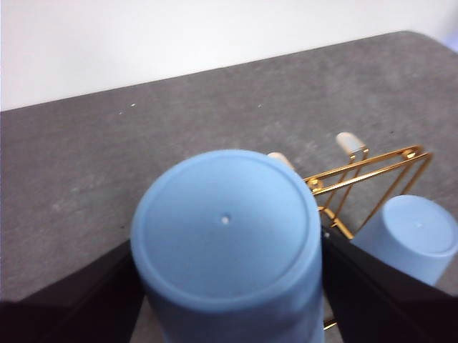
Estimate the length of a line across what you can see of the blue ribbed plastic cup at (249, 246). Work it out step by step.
Physical size ~ 5.2 cm
Endpoints: (132, 249), (320, 245)
Apparent size = sqrt((320 - 132)**2 + (249 - 245)**2) = 188 px
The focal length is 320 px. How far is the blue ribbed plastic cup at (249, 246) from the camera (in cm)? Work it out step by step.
Depth = focal length * physical size / apparent size = 320 * 5.2 / 188 = 8.9 cm
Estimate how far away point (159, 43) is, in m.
0.561
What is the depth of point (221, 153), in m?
0.109
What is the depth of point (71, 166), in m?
0.454
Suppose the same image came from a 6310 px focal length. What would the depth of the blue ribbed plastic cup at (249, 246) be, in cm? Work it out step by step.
Depth = focal length * physical size / apparent size = 6310 * 5.2 / 188 = 174.5 cm
